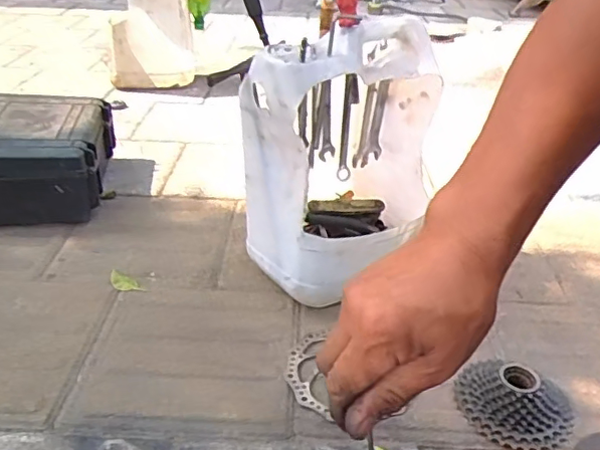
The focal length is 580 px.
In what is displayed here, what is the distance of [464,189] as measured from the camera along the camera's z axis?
37.3 cm

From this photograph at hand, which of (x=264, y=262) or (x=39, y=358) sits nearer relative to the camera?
(x=39, y=358)

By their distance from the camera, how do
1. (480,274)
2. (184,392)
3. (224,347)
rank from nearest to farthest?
(480,274), (184,392), (224,347)

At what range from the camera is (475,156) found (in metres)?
0.375

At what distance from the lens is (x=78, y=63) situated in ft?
5.087

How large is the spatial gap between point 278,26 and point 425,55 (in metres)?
1.626

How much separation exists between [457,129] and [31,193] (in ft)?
3.926

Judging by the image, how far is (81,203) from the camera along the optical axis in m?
0.871

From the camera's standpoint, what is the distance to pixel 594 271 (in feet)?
2.858

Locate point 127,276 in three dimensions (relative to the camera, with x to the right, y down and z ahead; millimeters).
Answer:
(-238, 71, 794)

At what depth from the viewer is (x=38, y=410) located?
1.966 ft

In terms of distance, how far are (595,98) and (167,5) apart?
1148mm

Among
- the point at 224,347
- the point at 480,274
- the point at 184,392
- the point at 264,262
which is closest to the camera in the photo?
the point at 480,274

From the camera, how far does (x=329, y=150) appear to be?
2.678ft

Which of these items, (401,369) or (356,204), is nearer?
(401,369)

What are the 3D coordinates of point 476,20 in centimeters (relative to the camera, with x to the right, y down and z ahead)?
(69.1, -79.9, 226.2)

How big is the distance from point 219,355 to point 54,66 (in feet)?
3.737

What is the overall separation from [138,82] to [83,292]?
76.6 centimetres

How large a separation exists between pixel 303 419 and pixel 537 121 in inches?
15.96

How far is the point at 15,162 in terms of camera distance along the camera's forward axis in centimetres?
81.2

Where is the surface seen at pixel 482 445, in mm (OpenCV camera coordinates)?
(189, 228, 597)

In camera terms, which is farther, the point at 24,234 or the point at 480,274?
the point at 24,234

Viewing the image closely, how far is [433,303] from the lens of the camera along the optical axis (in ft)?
1.133
